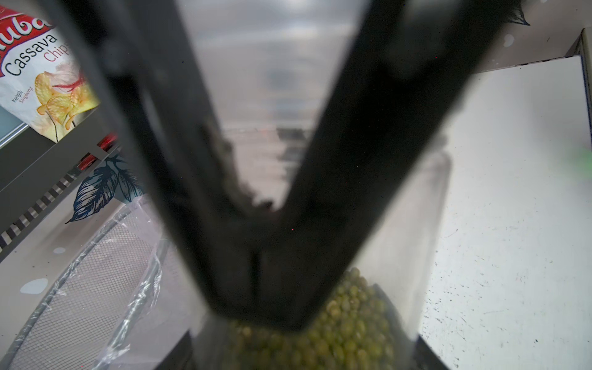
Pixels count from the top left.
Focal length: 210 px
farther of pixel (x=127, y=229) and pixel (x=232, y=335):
Pixel (x=127, y=229)
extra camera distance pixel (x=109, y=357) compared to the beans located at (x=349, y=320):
0.058 m
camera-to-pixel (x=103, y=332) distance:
0.291 m
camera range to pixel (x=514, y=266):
0.268 m
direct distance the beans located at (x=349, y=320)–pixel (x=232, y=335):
0.046 m
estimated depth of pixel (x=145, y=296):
0.166 m
